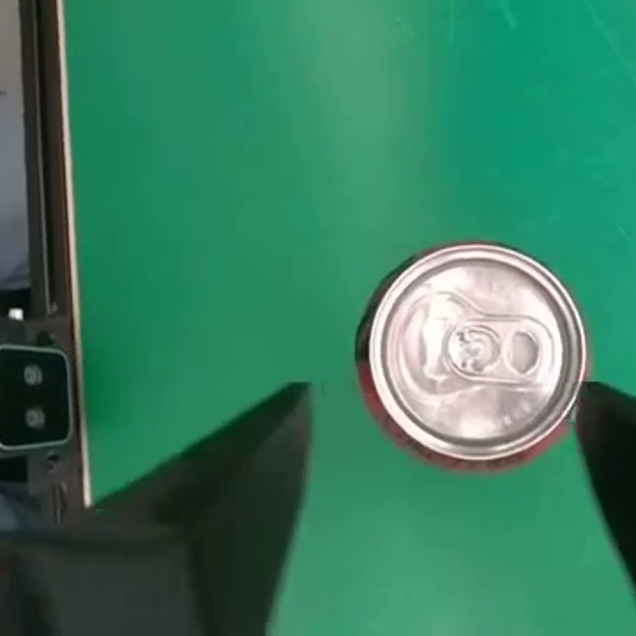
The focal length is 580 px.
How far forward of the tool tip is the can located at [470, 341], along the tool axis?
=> 30 millimetres
